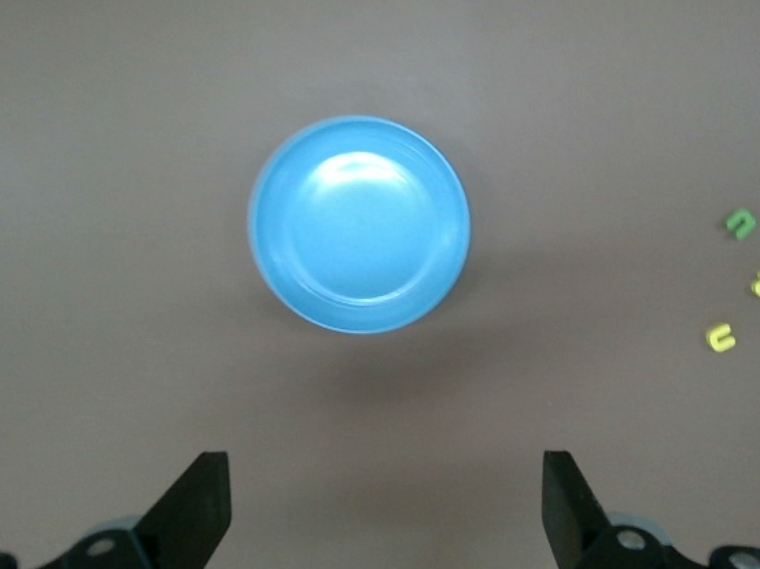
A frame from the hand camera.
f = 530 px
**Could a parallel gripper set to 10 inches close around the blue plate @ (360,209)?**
yes

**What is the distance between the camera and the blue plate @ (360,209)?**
I'd estimate 49.6 centimetres.

